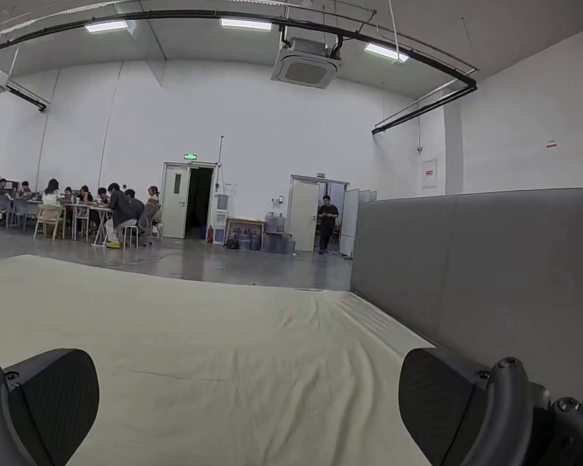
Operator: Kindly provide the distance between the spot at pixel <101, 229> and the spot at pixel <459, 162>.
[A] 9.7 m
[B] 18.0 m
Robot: A
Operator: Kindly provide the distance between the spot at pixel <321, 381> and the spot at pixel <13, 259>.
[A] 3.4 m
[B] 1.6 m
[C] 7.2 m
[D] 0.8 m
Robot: B
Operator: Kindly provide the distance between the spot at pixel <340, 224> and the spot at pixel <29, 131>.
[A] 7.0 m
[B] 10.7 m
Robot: B
